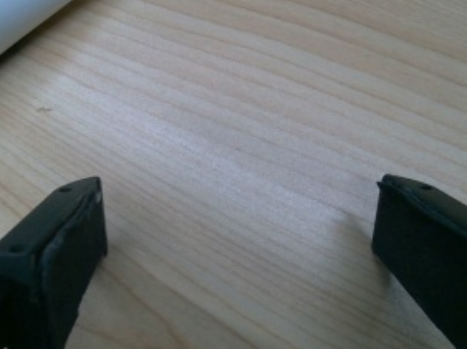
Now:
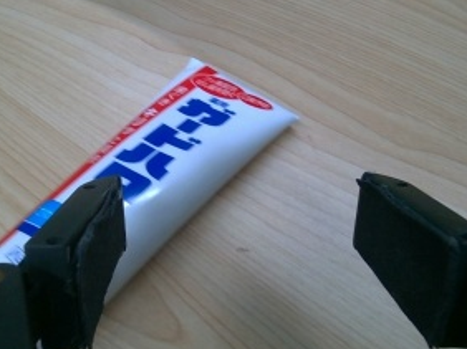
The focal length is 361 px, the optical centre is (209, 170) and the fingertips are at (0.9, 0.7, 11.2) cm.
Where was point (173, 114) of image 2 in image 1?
out of view
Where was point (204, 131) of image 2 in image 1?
out of view
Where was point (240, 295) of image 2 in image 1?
[35, 158]
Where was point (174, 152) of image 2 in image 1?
out of view
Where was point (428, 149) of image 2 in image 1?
out of view
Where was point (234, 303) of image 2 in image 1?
[26, 167]
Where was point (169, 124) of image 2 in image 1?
out of view
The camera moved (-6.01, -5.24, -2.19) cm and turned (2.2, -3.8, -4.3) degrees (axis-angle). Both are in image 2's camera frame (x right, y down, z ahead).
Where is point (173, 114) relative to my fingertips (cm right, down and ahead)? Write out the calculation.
Same point in image 1: out of view, so can't triangulate
Depth by eye ≈ 14.8 cm
Right of the camera = (x - centre x) * depth / focal length = (173 - 209) * 14.8 / 361 = -1.5 cm
Down from the camera = (y - centre y) * depth / focal length = (114 - 170) * 14.8 / 361 = -2.3 cm
From the fingertips = (right, down, depth) - fingertips = (-1.5, -2.3, 14.8) - (0.9, 0.7, 11.2) = (-2.4, -3.0, 3.6) cm
Between the fingers? no
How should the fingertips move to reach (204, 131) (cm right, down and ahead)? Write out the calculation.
Same point in image 1: out of view, so can't triangulate
Depth by eye ≈ 14.6 cm
Right of the camera = (x - centre x) * depth / focal length = (204 - 209) * 14.6 / 361 = -0.2 cm
Down from the camera = (y - centre y) * depth / focal length = (131 - 170) * 14.6 / 361 = -1.6 cm
From the fingertips = (right, down, depth) - fingertips = (-0.2, -1.6, 14.6) - (0.9, 0.7, 11.2) = (-1.1, -2.3, 3.4) cm
Between the fingers? no
